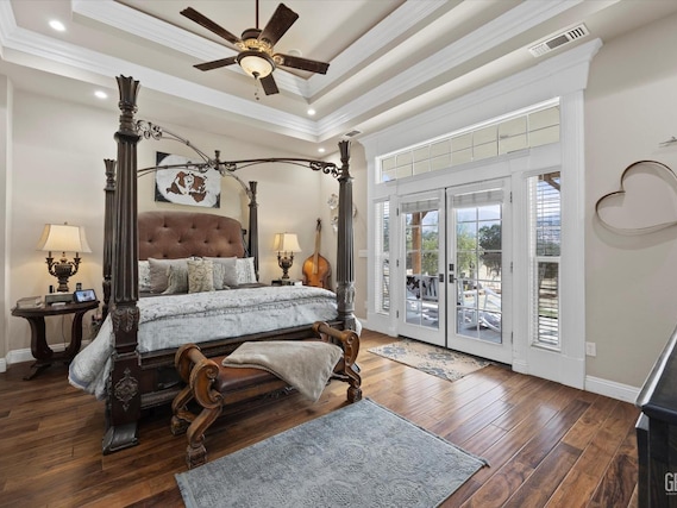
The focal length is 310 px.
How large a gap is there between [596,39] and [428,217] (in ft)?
7.42

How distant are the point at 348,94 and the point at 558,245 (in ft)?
10.2

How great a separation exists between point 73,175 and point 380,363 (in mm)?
4249

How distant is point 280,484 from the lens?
5.44 feet

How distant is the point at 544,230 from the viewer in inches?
124

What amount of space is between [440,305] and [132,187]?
11.7 feet

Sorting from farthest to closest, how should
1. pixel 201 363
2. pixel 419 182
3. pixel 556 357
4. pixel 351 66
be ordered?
pixel 419 182 > pixel 351 66 > pixel 556 357 > pixel 201 363

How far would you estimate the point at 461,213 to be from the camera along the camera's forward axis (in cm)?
390

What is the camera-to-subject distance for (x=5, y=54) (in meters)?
2.80

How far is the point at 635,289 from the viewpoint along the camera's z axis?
8.62 feet

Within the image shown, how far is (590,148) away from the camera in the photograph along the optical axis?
2.85 m

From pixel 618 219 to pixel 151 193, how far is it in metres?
5.18

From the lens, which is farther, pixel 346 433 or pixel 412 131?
pixel 412 131

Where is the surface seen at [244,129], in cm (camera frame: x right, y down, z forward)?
(-138, -183, 448)

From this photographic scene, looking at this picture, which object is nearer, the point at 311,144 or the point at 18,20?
the point at 18,20

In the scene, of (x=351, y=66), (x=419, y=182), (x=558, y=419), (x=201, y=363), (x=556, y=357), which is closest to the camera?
(x=201, y=363)

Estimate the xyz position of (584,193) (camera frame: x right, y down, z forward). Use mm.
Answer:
(2234, -552, 2874)

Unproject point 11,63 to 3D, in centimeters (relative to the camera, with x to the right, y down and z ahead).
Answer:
(-312, -181, 286)

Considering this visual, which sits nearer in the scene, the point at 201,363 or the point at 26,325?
the point at 201,363

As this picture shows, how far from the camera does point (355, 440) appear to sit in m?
2.06

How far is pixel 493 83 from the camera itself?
3.45 meters

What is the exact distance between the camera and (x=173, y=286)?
3270 mm

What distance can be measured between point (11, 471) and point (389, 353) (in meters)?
3.25
